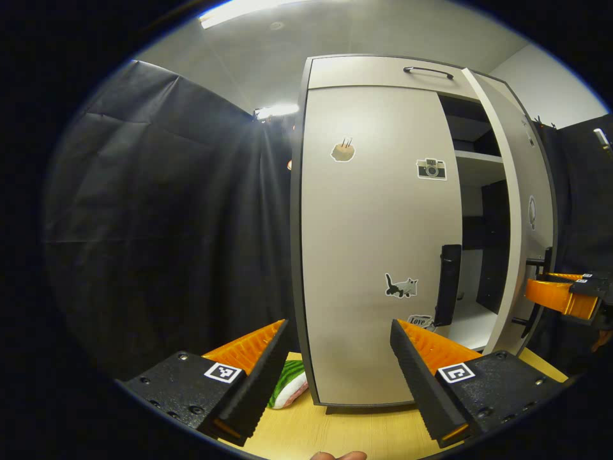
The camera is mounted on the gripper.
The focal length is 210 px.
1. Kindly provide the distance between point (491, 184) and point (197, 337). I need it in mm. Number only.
1113
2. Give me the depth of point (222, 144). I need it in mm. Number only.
734
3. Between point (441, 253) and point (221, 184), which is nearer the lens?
point (441, 253)
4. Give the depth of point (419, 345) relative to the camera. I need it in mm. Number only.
90
